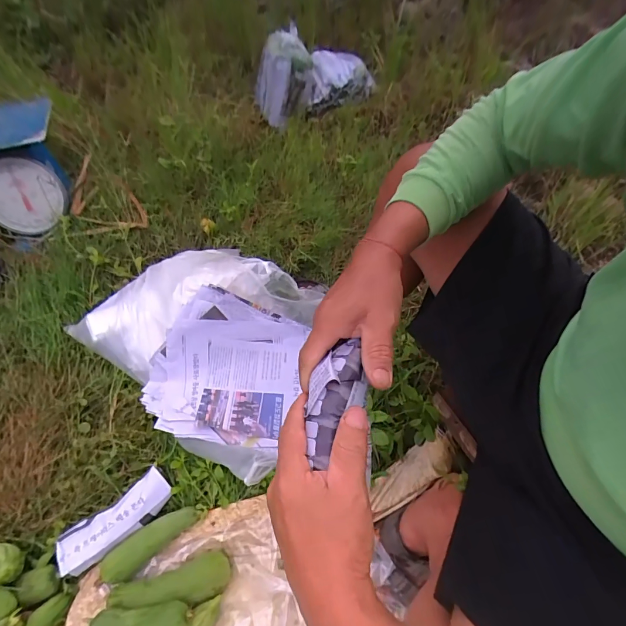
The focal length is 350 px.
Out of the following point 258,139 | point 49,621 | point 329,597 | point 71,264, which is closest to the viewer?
point 329,597

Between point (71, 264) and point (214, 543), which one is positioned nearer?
point (214, 543)

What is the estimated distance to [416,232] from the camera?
1.189ft

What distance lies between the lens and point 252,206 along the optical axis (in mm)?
997

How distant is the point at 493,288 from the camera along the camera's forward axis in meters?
0.48

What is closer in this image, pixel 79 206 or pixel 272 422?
pixel 272 422

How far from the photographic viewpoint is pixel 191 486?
24.91 inches

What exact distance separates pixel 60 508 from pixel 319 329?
64.4 centimetres

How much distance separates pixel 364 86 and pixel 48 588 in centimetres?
167.6

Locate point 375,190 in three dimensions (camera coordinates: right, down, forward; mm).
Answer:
(196, -385, 1110)

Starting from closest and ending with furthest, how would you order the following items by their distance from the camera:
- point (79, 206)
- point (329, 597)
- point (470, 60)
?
point (329, 597)
point (79, 206)
point (470, 60)

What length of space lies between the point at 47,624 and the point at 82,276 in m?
0.68

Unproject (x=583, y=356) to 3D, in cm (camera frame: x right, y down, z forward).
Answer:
(23.9, 3.9, 31.2)

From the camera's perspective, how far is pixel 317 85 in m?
1.39

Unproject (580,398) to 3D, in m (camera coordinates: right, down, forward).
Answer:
(0.245, 0.078, 0.324)

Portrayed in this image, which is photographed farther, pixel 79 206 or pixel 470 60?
pixel 470 60

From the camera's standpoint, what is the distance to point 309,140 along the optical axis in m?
1.19

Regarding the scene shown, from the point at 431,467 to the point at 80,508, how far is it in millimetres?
620

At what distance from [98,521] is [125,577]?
9.7cm

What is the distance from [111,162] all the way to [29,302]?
551 mm

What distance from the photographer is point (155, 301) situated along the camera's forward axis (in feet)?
2.48

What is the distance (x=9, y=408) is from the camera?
73.4cm

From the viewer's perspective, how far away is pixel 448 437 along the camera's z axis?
2.046ft
